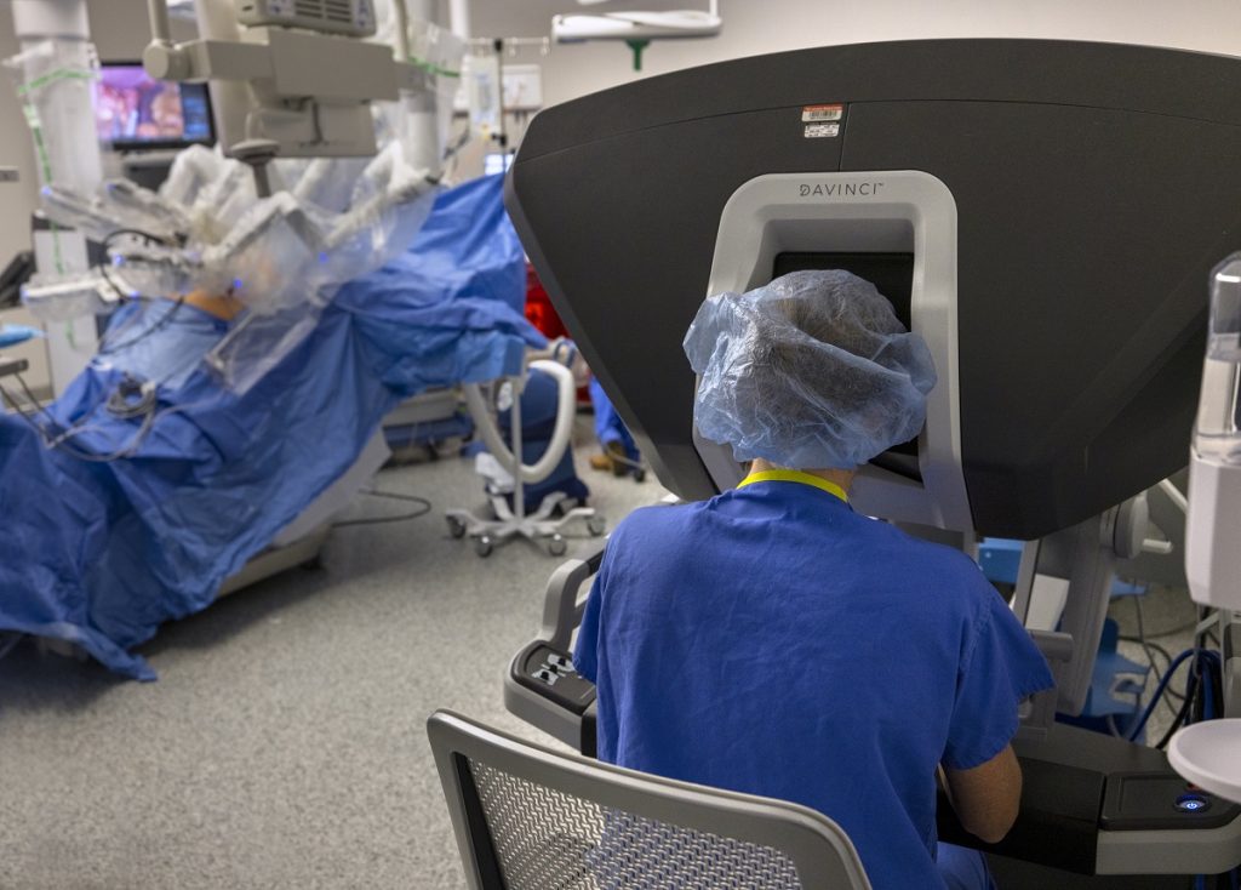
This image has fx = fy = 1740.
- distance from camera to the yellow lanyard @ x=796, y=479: 1.867m
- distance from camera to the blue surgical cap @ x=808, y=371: 1.818m
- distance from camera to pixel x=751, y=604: 1.798m
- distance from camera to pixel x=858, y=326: 1.810m
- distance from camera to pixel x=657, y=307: 2.012m
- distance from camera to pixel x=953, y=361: 1.798m
